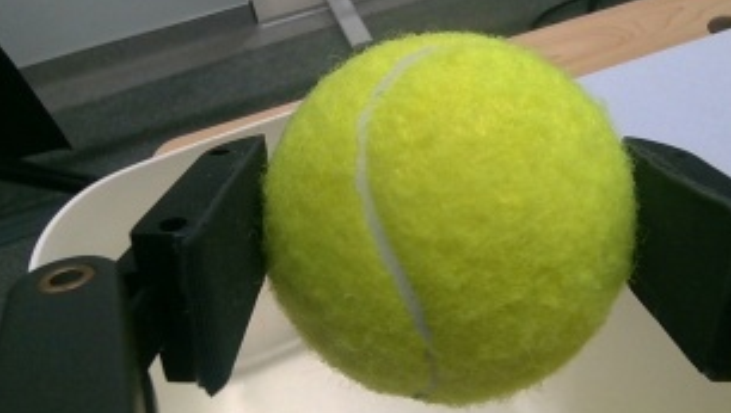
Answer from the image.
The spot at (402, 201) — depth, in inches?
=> Estimated at 3.1 in.
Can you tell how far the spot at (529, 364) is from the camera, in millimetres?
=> Roughly 84 mm.
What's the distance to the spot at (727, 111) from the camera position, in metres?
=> It's roughly 0.382 m from the lens.
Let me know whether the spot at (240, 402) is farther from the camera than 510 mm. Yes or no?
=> No
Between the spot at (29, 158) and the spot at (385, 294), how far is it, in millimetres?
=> Estimated: 1586 mm.
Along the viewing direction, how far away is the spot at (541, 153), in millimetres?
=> It's 79 mm away.
